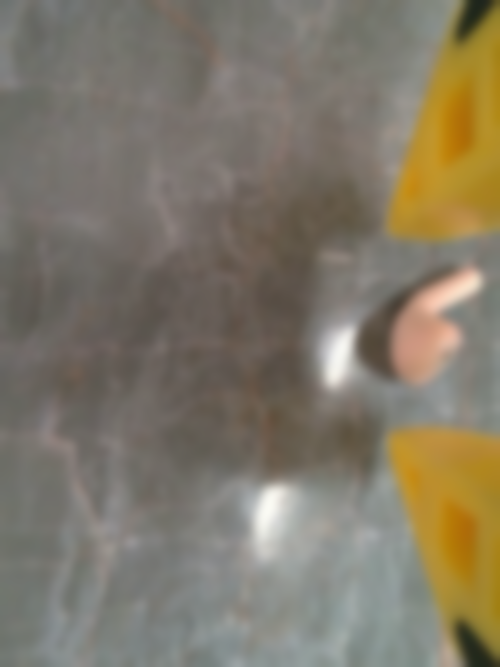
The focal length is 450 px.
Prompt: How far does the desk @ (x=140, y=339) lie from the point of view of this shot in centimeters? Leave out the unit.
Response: 8.2

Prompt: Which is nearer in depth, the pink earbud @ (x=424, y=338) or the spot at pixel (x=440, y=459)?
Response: spot at pixel (x=440, y=459)

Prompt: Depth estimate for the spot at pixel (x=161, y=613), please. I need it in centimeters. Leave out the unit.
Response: 8.4

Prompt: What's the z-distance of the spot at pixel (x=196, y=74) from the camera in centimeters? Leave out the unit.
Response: 8.5

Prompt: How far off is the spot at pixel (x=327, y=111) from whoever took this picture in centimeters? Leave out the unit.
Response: 9.6

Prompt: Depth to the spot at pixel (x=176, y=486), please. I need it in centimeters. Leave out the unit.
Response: 8.4

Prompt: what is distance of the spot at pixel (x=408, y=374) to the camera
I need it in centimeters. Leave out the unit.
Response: 10.3

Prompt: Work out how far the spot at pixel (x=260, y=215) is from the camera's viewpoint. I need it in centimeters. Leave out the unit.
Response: 9.1

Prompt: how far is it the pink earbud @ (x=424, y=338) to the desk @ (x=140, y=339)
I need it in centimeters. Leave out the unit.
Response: 6.2

